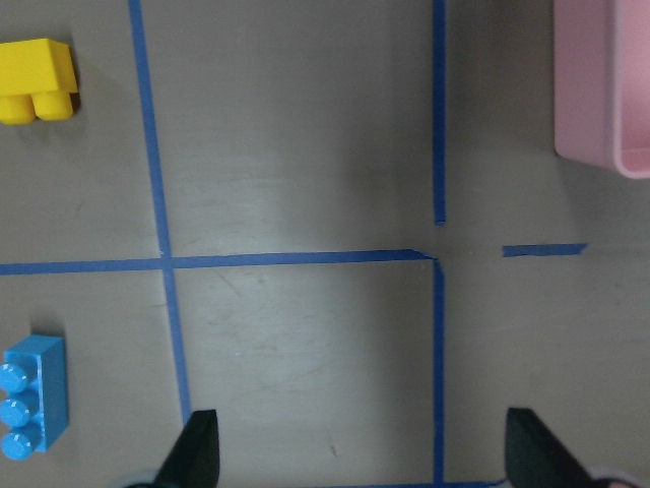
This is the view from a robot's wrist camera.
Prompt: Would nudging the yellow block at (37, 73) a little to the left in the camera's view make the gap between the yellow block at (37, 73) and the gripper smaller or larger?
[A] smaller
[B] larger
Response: [B] larger

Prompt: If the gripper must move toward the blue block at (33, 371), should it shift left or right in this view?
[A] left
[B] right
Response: [A] left

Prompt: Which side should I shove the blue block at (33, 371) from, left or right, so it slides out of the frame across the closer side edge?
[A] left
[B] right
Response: [B] right

